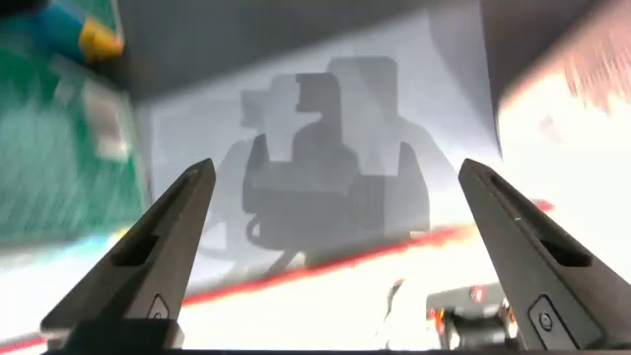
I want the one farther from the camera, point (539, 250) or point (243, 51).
point (243, 51)
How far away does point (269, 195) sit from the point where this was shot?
22.1cm
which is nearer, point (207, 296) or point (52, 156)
point (52, 156)
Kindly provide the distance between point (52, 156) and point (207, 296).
11.9cm
